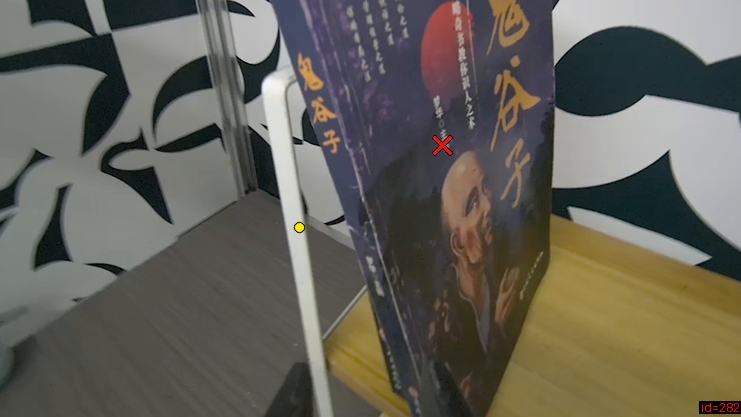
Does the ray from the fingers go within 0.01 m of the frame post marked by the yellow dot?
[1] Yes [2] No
2
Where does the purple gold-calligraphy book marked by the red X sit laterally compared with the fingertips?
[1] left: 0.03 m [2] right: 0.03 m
2
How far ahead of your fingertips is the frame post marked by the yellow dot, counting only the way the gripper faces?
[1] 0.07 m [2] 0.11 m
1
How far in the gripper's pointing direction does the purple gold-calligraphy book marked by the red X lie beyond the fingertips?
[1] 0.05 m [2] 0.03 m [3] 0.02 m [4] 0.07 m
4
